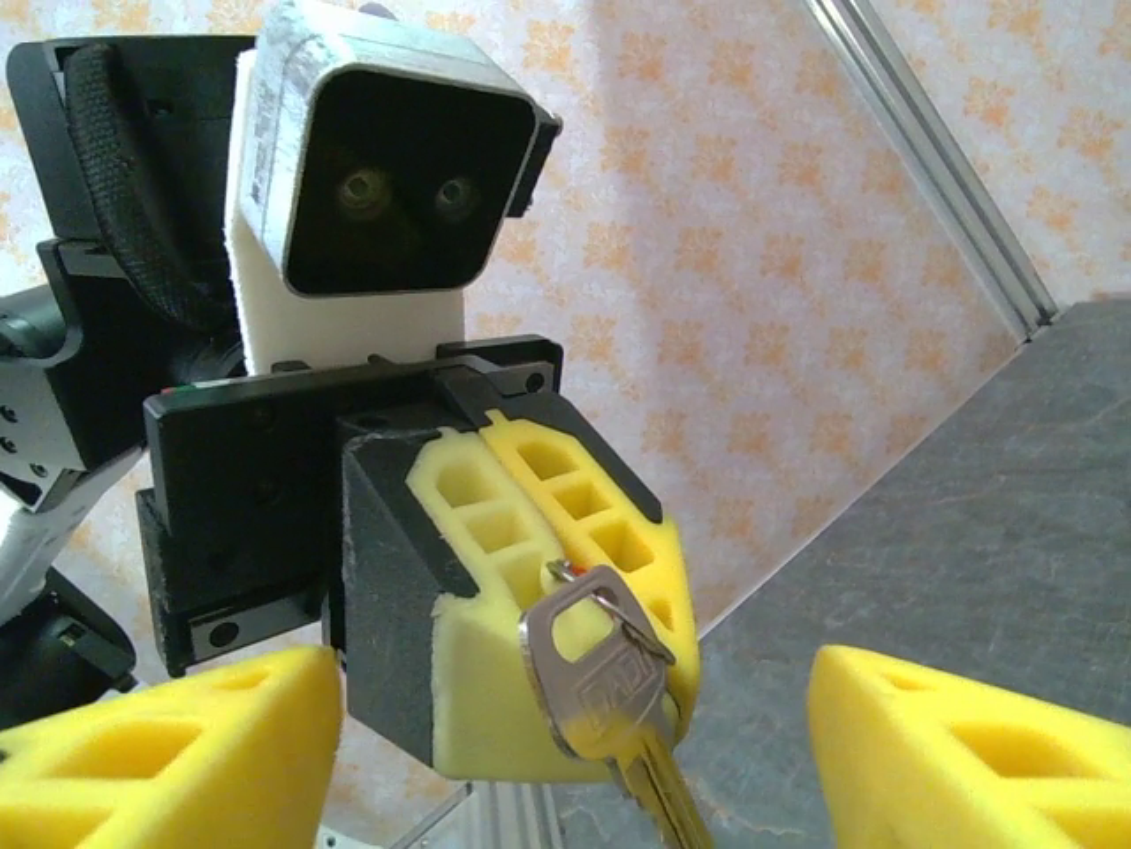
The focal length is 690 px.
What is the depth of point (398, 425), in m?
0.130
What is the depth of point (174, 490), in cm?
12.1
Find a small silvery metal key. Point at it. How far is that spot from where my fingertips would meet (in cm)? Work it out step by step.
Where the fingertips would meet: pixel (575, 678), depth ≈ 9.3 cm
Small silvery metal key: pixel (603, 697), depth ≈ 9.9 cm
Ahead = object depth - fingertip depth = 9.9 - 9.3 = 0.6 cm
Right of the fingertips ≈ 0.4 cm
Down from the fingertips ≈ 0.5 cm
Distance = √(ahead² + right² + down²) = √(0.6² + 0.4² + 0.5²) = 0.9 cm
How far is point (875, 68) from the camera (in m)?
0.697
